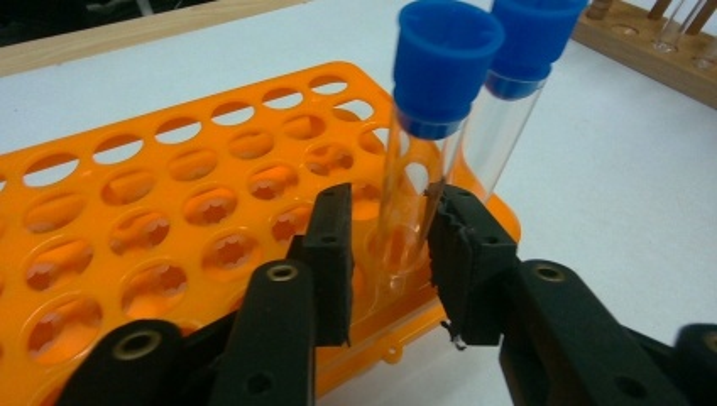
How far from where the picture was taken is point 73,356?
9.2cm

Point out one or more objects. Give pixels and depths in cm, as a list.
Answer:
- blue cap (443, 76): 5.5 cm

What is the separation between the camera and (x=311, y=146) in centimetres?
14.3

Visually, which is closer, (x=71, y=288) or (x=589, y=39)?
(x=71, y=288)

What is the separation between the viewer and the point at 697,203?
0.192 meters

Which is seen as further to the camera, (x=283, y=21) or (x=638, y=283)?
(x=283, y=21)

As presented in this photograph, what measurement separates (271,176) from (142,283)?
0.053 metres

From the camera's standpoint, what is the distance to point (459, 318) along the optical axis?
78mm

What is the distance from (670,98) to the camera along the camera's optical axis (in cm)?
25.2

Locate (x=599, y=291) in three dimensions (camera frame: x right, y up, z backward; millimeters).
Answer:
(105, -38, -159)

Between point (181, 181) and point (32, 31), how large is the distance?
1.834 metres

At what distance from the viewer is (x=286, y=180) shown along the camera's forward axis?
13.4cm

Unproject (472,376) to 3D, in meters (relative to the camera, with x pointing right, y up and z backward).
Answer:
(0.042, -0.064, -0.135)

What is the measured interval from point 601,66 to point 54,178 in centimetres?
36.7

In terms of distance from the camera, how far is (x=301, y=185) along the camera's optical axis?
0.130 meters

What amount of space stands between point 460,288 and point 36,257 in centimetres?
12.4

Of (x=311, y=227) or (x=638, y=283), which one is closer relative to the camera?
(x=311, y=227)

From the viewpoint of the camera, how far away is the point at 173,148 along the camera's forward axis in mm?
140
